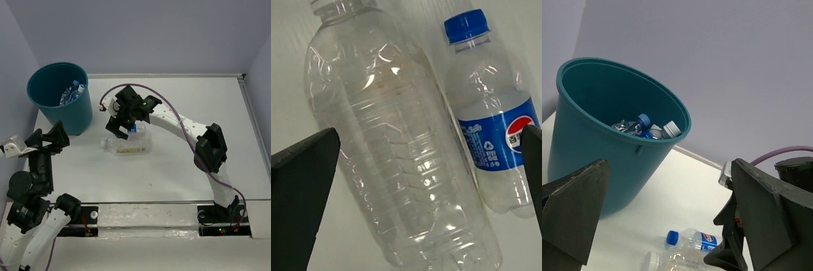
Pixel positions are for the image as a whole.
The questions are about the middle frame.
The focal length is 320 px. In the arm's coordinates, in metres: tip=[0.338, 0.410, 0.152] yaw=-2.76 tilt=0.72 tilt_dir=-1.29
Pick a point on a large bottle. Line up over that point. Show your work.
Large bottle: at (395, 160)
Where the gripper would land: (425, 106)
Offset right in the picture ≈ -0.021 m
Offset up in the picture ≈ -0.034 m
Picture right, in the arm's axes = (cos(yaw), sin(yaw)) = (cos(-2.76), sin(-2.76)) = (-0.928, -0.372)
Picture up, in the arm's axes = (-sin(yaw), cos(yaw)) = (0.372, -0.928)
Move = offset right · picture right + offset up · picture up = -0.021 · (-0.928, -0.372) + (-0.034) · (0.372, -0.928) = (0.007, 0.039) m
New position = tip + move = (0.338, 0.410) + (0.007, 0.039) = (0.345, 0.449) m
Length of the move = √(0.007² + 0.039²) = 0.040 m
Lined up before the move (within 0.02 m)? 0.040 ≥ 0.02, so no
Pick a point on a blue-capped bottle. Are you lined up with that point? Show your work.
Blue-capped bottle: at (491, 128)
Where the gripper would land: (425, 106)
Offset right in the picture ≈ 0.045 m
Offset up in the picture ≈ -0.018 m
Picture right, in the arm's axes = (cos(yaw), sin(yaw)) = (cos(-2.76), sin(-2.76)) = (-0.928, -0.372)
Picture up, in the arm's axes = (-sin(yaw), cos(yaw)) = (0.372, -0.928)
Move = offset right · picture right + offset up · picture up = 0.045 · (-0.928, -0.372) + (-0.018) · (0.372, -0.928) = (-0.048, 0.000) m
New position = tip + move = (0.338, 0.410) + (-0.048, 0.000) = (0.290, 0.410) m
Length of the move = √((-0.048)² + 0.000²) = 0.048 m
Lined up (within 0.02 m)? 0.048 ≥ 0.02, so no
